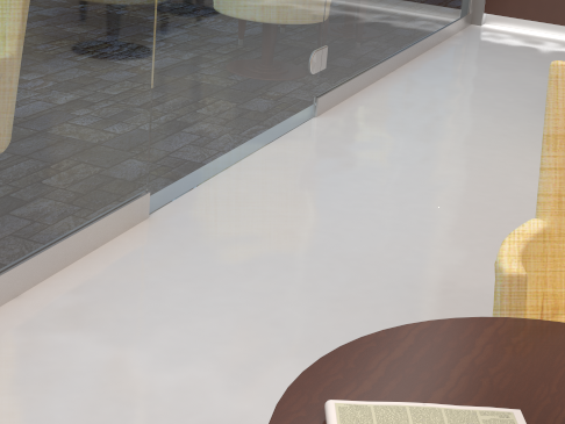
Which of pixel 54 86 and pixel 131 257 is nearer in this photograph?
pixel 54 86

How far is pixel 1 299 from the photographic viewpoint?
10.2 ft

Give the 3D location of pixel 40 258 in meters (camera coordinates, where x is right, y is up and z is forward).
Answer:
(-0.74, -0.14, 3.23)

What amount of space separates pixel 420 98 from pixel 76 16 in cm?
300

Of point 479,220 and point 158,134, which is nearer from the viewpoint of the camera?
point 158,134

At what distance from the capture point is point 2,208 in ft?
9.87

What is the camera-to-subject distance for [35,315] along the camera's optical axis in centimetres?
307

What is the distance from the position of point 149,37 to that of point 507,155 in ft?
6.83

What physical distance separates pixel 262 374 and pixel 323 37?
2.61 meters

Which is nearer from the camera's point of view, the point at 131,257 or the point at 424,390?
the point at 424,390

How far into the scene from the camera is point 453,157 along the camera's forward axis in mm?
4797

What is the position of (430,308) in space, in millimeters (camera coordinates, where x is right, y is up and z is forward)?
(474, -306, 3309)

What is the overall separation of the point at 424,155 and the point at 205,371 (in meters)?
2.24

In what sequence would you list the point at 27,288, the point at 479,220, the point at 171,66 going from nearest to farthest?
1. the point at 27,288
2. the point at 171,66
3. the point at 479,220

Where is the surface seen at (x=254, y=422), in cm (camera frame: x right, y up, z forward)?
(-7, -52, 264)

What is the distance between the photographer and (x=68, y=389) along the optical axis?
2.72 meters

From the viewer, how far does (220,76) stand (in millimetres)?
4117

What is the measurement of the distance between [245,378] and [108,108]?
1.08 meters

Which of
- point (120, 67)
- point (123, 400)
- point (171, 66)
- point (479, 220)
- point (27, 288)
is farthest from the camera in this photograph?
point (479, 220)

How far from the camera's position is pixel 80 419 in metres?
2.59

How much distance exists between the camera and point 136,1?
3.41 meters

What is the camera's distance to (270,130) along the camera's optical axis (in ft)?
15.5

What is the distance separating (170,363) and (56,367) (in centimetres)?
30
